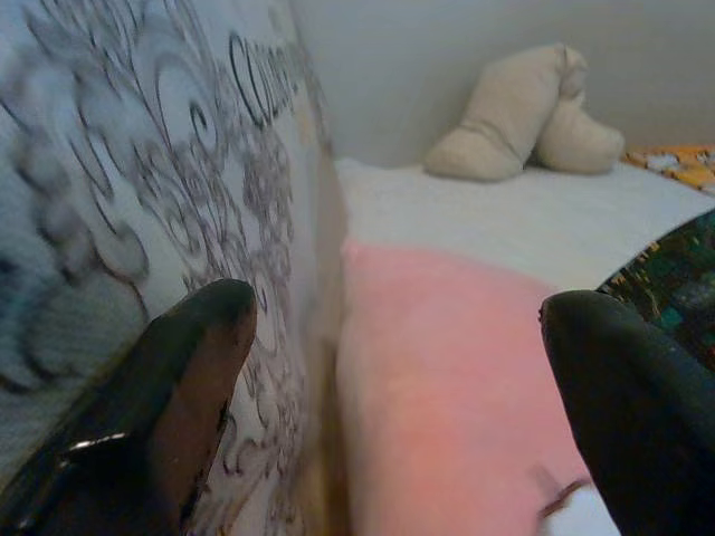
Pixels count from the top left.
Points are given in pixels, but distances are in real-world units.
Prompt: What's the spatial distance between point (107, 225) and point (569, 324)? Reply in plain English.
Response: Around 9.2 cm.

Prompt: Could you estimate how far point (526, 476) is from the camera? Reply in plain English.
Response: I'd estimate 18.2 cm.

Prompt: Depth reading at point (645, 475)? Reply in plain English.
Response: I'd say 6.7 cm.

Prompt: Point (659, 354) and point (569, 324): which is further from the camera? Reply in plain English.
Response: Point (569, 324), by depth.

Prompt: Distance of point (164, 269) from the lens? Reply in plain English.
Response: The camera is 10.7 cm from point (164, 269).

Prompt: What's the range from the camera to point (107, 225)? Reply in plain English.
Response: Around 8.7 cm.

